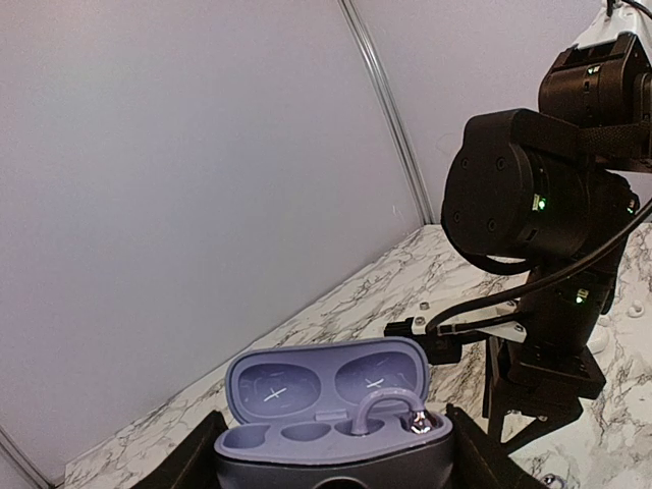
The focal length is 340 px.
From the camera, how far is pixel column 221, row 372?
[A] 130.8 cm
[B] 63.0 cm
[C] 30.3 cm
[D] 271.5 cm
[B]
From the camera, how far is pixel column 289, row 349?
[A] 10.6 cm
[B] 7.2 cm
[A]
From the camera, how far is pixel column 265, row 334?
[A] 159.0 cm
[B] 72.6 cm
[B]
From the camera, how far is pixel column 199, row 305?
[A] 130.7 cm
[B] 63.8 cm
[B]
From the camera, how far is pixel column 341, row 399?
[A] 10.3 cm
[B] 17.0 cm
[A]
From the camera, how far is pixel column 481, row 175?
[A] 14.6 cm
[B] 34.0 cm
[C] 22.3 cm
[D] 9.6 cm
[A]
